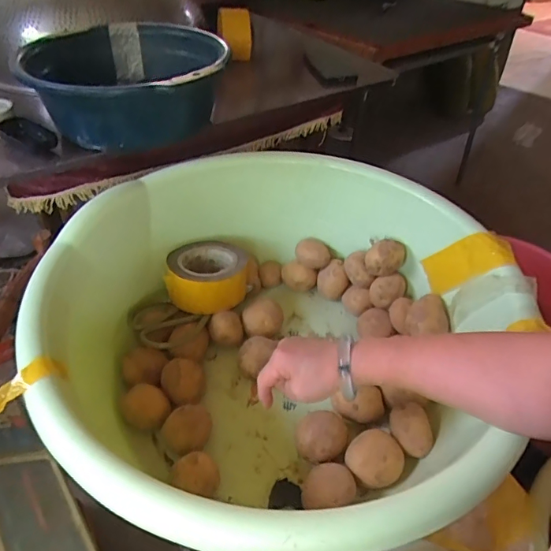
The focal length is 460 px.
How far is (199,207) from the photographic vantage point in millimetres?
797

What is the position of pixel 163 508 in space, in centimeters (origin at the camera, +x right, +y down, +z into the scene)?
(-8.8, 18.4, 36.5)

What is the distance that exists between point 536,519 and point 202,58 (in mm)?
929

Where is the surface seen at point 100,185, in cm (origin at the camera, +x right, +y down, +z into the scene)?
(-30.6, -15.7, 80.9)

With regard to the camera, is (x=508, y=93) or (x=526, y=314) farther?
(x=508, y=93)

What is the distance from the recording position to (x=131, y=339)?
0.681 m

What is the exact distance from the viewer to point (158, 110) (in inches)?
25.88

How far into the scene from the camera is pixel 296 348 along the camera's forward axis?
48.7 cm

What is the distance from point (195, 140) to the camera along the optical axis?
0.827m

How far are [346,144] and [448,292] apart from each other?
1.616 meters

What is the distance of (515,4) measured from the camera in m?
1.784

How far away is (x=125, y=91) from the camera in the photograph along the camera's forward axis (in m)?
0.622

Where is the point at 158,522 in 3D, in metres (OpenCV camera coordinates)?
(-0.093, 0.194, 0.364)

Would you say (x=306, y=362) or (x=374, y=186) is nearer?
(x=306, y=362)

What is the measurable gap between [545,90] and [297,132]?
5.623 ft

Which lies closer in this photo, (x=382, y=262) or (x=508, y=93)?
(x=382, y=262)

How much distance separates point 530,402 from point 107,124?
0.628 meters

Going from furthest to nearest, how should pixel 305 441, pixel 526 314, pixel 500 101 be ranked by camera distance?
pixel 500 101
pixel 305 441
pixel 526 314

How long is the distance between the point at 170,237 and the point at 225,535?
1.868 ft

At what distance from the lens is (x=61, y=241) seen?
57.7 cm

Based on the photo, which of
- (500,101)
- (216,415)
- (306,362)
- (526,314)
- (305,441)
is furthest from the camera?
(500,101)

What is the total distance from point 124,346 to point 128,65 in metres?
0.546

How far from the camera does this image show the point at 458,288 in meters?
0.626
